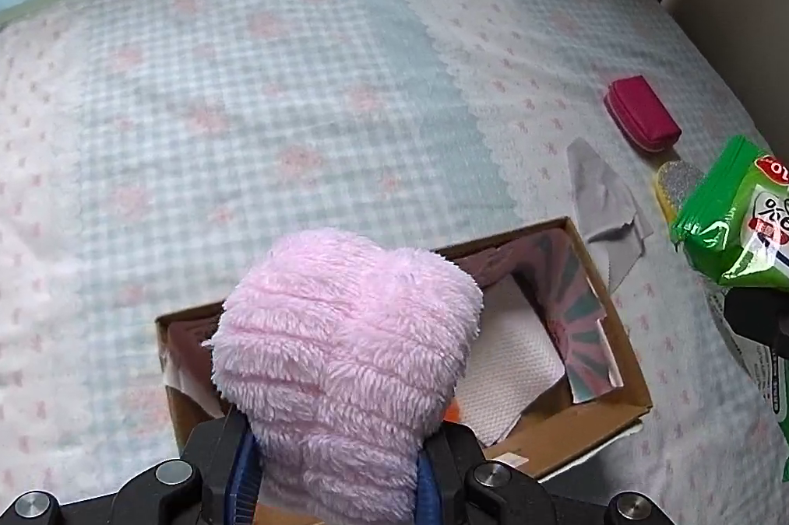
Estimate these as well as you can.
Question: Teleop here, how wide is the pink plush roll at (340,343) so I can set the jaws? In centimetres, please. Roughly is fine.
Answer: It measures about 5 centimetres.

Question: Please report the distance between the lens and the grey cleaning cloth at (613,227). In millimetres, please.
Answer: Close to 450 millimetres.

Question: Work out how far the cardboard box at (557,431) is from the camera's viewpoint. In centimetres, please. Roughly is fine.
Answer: Looks like 32 centimetres.

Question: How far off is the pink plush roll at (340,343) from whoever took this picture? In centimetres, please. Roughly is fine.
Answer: Maybe 9 centimetres.

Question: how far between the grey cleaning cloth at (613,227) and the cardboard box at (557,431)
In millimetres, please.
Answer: Just about 245 millimetres.

